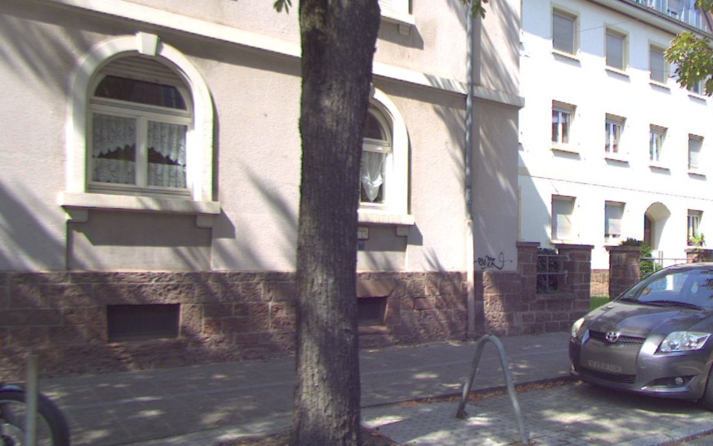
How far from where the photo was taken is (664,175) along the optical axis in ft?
76.5

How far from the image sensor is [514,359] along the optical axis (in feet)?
27.0

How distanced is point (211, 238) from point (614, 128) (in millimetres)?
17812

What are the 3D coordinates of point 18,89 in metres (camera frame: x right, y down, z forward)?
(-3.53, -1.35, 7.58)

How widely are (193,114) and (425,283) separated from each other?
13.4 ft

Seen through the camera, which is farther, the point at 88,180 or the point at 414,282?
the point at 414,282

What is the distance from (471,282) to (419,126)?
2.58 metres

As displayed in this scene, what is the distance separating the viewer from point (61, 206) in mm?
7723

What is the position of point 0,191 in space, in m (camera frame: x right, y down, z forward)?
(-3.68, -0.31, 7.45)

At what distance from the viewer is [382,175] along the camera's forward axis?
10.1 metres

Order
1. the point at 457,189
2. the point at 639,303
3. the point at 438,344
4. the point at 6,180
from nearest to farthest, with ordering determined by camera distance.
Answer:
the point at 639,303, the point at 6,180, the point at 438,344, the point at 457,189

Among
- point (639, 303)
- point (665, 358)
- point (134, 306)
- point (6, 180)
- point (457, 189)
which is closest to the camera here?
point (665, 358)

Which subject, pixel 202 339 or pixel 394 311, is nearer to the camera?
pixel 202 339

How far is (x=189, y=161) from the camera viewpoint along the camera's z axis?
8591 mm

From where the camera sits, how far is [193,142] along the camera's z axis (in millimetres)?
8640

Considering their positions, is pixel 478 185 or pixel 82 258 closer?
pixel 82 258

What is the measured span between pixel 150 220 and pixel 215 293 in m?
1.15

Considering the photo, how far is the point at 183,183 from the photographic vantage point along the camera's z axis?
8592 millimetres

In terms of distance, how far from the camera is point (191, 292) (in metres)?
8.30

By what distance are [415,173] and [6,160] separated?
530cm

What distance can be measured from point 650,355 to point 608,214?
55.5ft

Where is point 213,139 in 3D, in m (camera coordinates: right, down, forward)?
(-1.75, -0.99, 8.55)

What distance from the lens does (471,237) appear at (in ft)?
34.5
